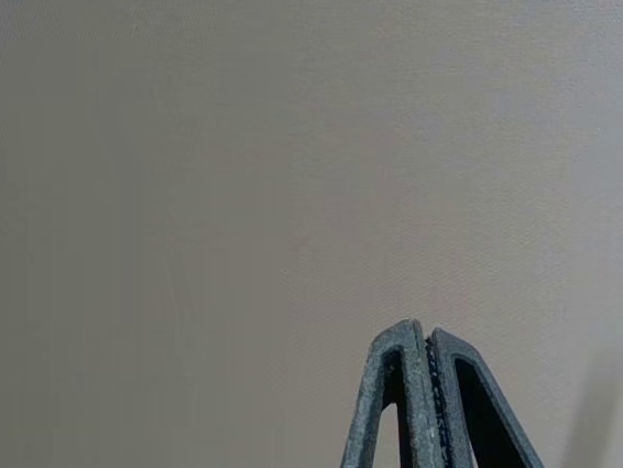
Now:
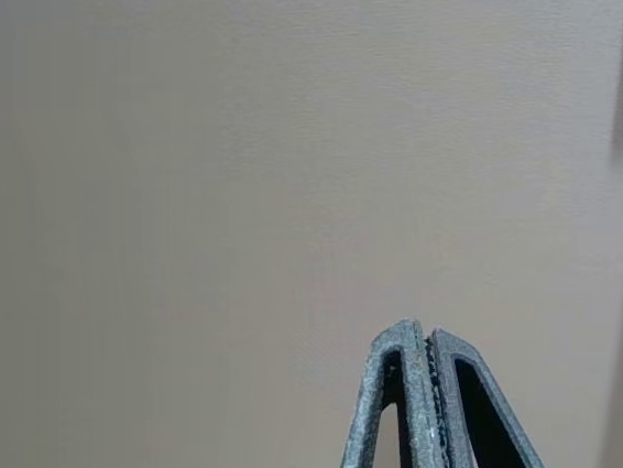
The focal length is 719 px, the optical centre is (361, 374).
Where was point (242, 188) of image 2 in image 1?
[501, 172]
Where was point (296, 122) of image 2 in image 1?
[567, 106]
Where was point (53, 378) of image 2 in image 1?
[274, 361]
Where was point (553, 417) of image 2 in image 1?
out of view
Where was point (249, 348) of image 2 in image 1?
[474, 334]
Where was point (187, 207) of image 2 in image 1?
[443, 190]
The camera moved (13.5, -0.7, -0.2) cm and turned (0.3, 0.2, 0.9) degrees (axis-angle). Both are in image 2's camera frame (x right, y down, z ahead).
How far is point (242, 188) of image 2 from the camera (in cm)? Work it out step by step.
In image 1: (501, 172)
Lens distortion: small
Corrected for the turn = (501, 172) rotated by (-0.3, -0.2, -0.9) degrees = (495, 174)
Shift in x = 495 − 242 = 253 px
Pixels from centre = 495 − 361 = 134 px
Depth = (focal length × move right − pixels from centre × move ahead) ÷ shift = (719 × 13.5 − 134 × (-0.2)) ÷ 253 = (9706.5 − (-26.8)) ÷ 253 = 9733.3 ÷ 253 = 38.5 cm
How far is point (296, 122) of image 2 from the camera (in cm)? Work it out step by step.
In image 1: (567, 106)
Lens distortion: small
Corrected for the turn = (567, 106) rotated by (-0.3, -0.2, -0.9) degrees = (560, 107)
Shift in x = 560 − 296 = 264 px
Pixels from centre = 560 − 361 = 199 px
Depth = (focal length × move right − pixels from centre × move ahead) ÷ shift = (719 × 13.5 − 199 × (-0.2)) ÷ 264 = (9706.5 − (-39.8)) ÷ 264 = 9746.3 ÷ 264 = 36.9 cm
